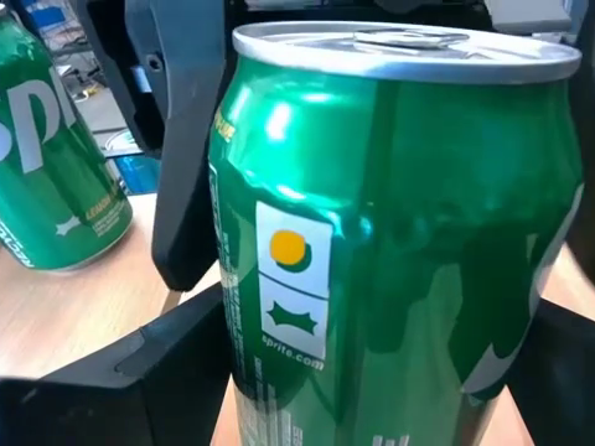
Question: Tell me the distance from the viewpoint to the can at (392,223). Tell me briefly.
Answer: From the viewpoint of this photo, the can at (392,223) is 2.1 inches away.

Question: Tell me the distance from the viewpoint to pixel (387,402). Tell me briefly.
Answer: From the viewpoint of this photo, pixel (387,402) is 2.6 inches away.

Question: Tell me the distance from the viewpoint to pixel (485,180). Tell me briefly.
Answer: From the viewpoint of this photo, pixel (485,180) is 2.0 inches away.

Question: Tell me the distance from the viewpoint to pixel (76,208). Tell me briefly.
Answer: From the viewpoint of this photo, pixel (76,208) is 8.2 inches away.

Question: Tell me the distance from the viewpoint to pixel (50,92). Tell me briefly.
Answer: From the viewpoint of this photo, pixel (50,92) is 7.3 inches away.

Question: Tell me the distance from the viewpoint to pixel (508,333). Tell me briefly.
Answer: From the viewpoint of this photo, pixel (508,333) is 2.5 inches away.

